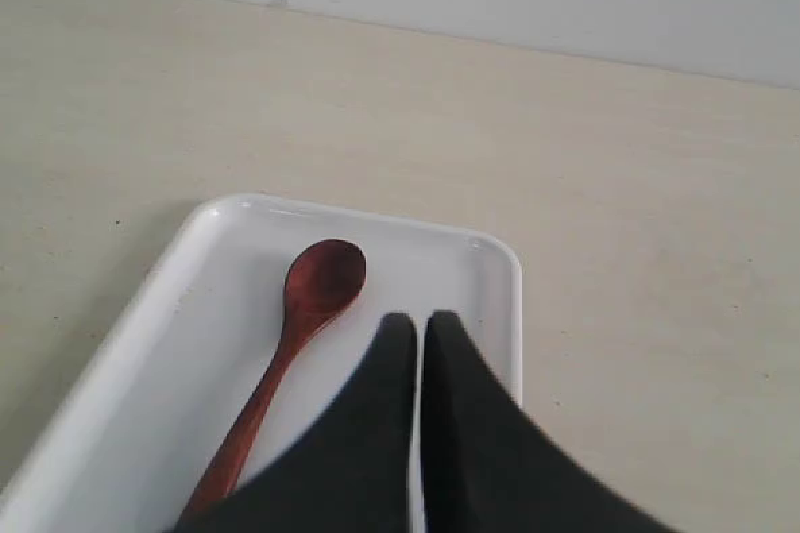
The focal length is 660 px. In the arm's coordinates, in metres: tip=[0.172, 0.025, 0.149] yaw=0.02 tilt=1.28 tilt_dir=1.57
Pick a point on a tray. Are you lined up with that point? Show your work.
Tray: at (163, 358)
Going straight down, the gripper lands: below the picture
Offset right in the picture: about -0.116 m
Offset up in the picture: about 0.139 m
Picture right, in the arm's axes = (cos(yaw), sin(yaw)) = (cos(0.02), sin(0.02)) = (1.000, 0.020)
Picture up, in the arm's axes = (-sin(yaw), cos(yaw)) = (-0.020, 1.000)
Move = offset right * picture right + offset up * picture up = -0.116 * (1.000, 0.020) + 0.139 * (-0.020, 1.000) = (-0.119, 0.137) m
New position = tip + move = (0.172, 0.025) + (-0.119, 0.137) = (0.053, 0.162) m
Length of the move = sqrt((-0.119)^2 + 0.137^2) = 0.181 m
Lined up (within 0.02 m)? 0.181 >= 0.02, so no
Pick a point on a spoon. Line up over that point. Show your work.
Spoon: at (290, 344)
Going straight down, the gripper lands: below the picture
Offset right in the picture: about -0.055 m
Offset up in the picture: about 0.147 m
Picture right, in the arm's axes = (cos(yaw), sin(yaw)) = (cos(0.02), sin(0.02)) = (1.000, 0.020)
Picture up, in the arm's axes = (-sin(yaw), cos(yaw)) = (-0.020, 1.000)
Move = offset right * picture right + offset up * picture up = -0.055 * (1.000, 0.020) + 0.147 * (-0.020, 1.000) = (-0.058, 0.146) m
New position = tip + move = (0.172, 0.025) + (-0.058, 0.146) = (0.114, 0.171) m
Length of the move = sqrt((-0.058)^2 + 0.146^2) = 0.157 m
Already lined up (within 0.02 m)? 0.157 >= 0.02, so no
